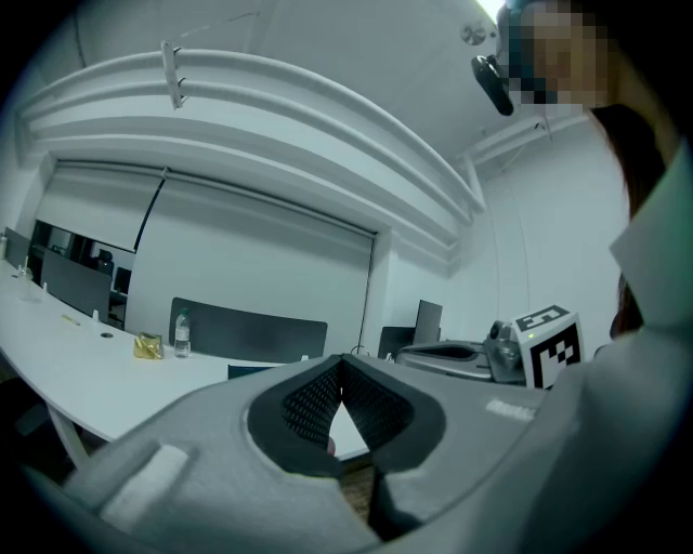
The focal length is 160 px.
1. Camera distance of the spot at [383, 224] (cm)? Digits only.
131.4
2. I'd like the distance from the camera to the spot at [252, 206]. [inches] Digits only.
40.3
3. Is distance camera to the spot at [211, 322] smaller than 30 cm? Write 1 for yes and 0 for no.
0
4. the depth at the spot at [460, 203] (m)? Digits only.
1.657
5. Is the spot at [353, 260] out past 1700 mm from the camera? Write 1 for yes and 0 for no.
0
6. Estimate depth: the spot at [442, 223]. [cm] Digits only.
158.7
